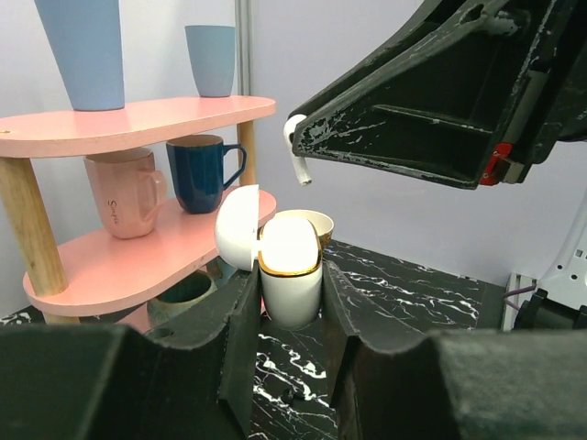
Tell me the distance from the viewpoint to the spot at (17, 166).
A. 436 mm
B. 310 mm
B
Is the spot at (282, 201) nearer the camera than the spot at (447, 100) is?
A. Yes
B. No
B
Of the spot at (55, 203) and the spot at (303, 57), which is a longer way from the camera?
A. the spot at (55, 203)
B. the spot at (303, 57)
B
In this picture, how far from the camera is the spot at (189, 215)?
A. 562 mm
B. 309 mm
A
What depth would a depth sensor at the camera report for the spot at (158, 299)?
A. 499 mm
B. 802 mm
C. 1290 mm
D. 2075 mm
A
